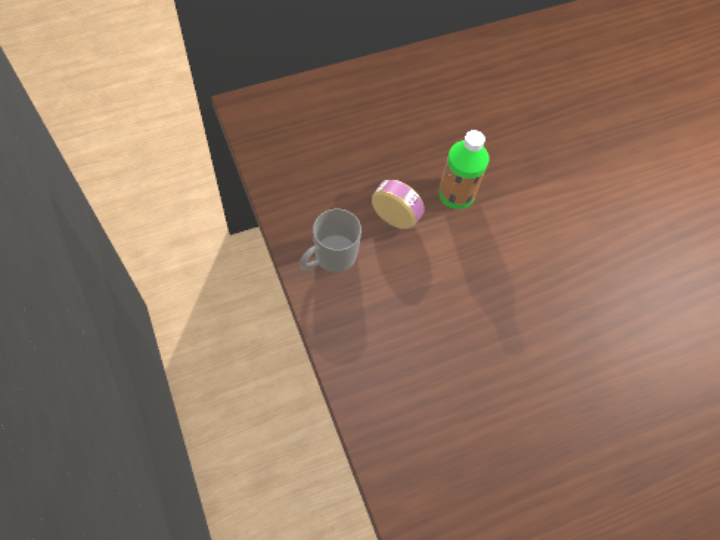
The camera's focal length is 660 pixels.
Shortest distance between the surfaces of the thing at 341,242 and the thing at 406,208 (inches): 2.4 in
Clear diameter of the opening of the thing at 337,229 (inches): 2.8 in
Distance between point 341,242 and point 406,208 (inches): 4.9 in
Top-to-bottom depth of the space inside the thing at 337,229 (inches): 3.0 in
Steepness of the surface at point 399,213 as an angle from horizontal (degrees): 89°
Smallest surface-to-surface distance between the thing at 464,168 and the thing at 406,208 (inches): 2.3 in
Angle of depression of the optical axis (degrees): 63°
